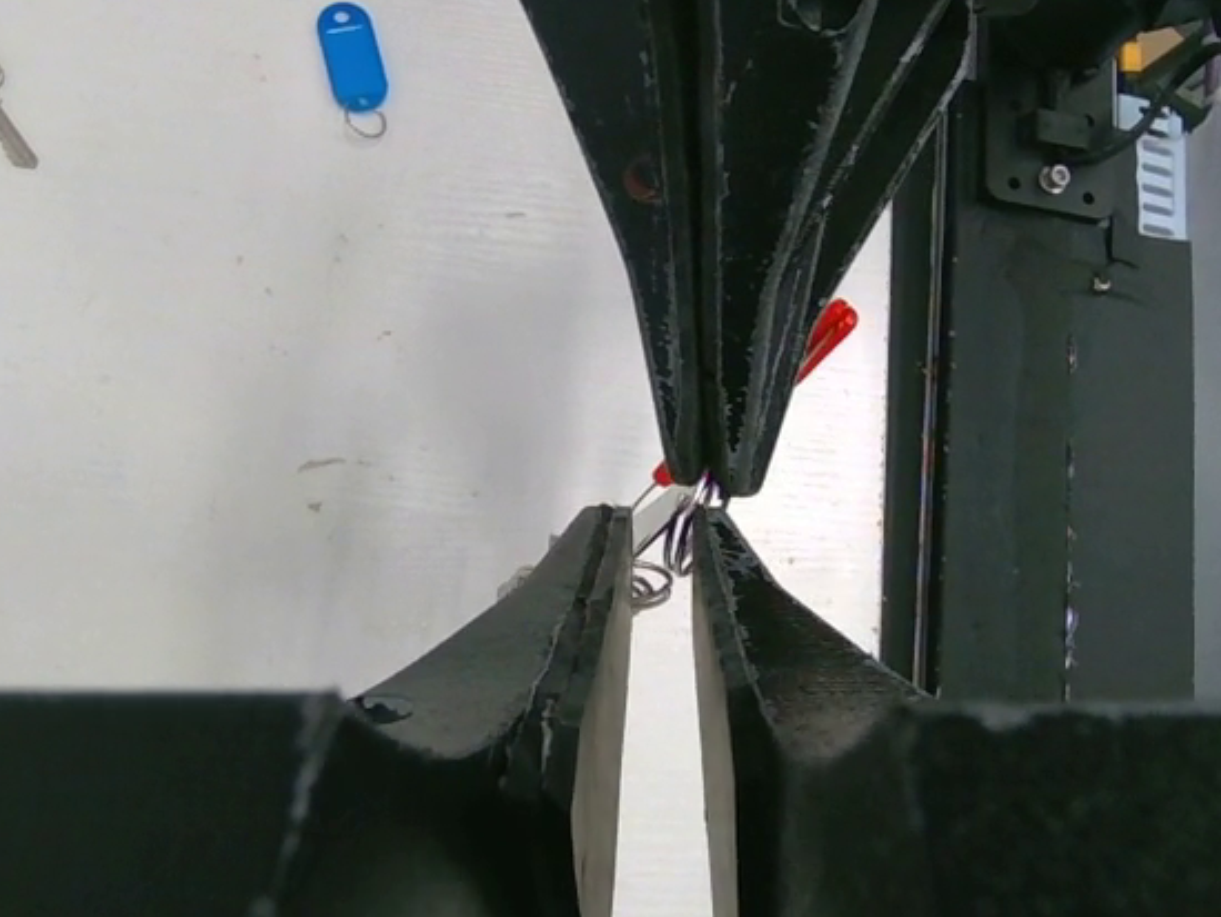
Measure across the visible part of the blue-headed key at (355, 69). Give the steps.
Actual span ≈ 5.7 cm
Endpoints: (339, 3), (372, 137)
Span in the image = √((372 - 339)² + (137 - 3)²) = 138 px
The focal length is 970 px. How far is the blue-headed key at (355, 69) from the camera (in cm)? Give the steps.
Distance from the camera = focal length · actual span / span in the image = 970 · 5.7 / 138 = 40.1 cm
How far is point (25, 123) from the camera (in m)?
0.36
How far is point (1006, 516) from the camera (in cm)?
43.1
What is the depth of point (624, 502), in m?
0.39
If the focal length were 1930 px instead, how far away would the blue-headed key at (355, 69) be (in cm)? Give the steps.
Distance from the camera = focal length · actual span / span in the image = 1930 · 5.7 / 138 = 79.7 cm
